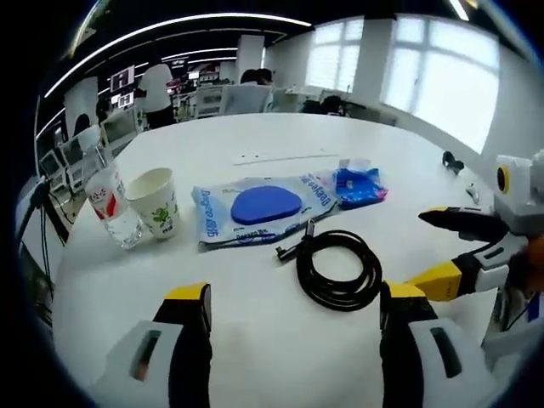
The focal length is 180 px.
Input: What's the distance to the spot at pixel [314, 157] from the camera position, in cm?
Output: 45.5cm
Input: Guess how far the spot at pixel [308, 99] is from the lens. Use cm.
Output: 251.8cm
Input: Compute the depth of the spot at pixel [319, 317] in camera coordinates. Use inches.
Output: 6.4in
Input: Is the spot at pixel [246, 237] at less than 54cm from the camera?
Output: yes
